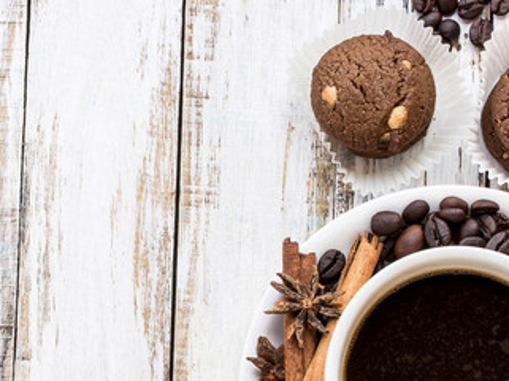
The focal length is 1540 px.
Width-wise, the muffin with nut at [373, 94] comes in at 1.8 inches.
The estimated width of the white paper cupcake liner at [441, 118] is 2.4 inches.
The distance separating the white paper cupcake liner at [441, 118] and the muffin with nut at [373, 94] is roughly 1.4 inches.
